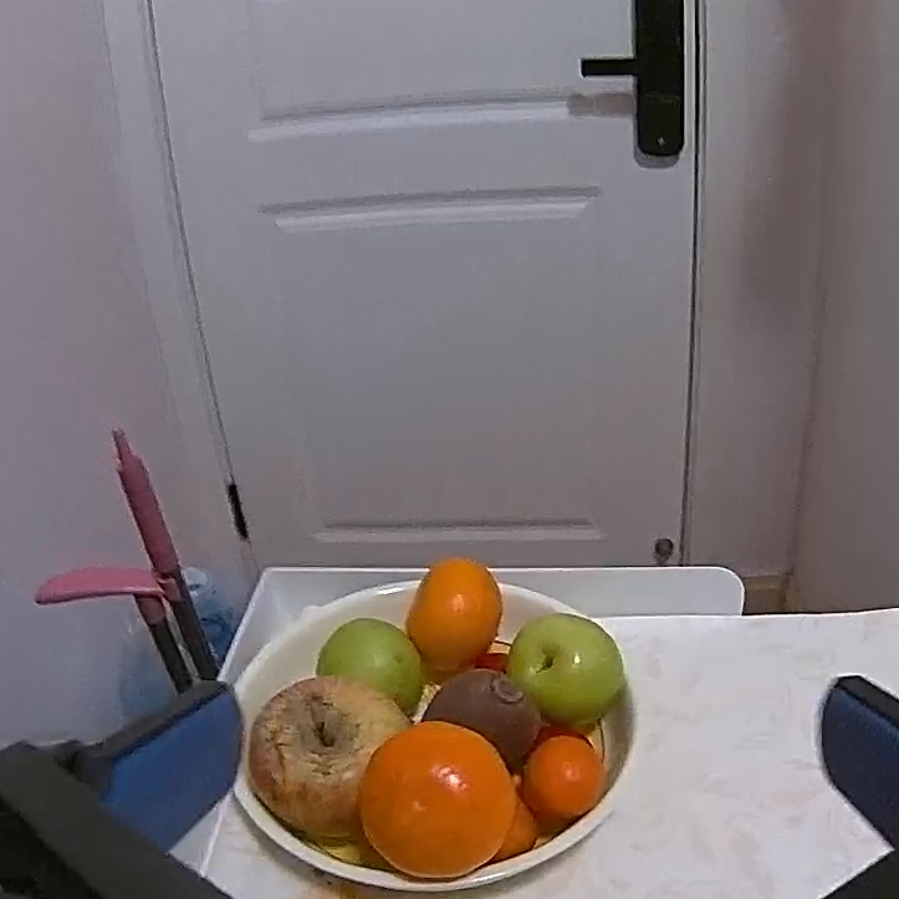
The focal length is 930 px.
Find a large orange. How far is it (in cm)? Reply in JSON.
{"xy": [435, 798], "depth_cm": 33.6}
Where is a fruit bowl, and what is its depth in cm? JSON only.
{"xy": [291, 652], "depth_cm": 47.6}
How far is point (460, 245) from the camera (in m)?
1.32
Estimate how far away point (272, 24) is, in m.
1.15
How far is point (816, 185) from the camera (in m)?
1.25
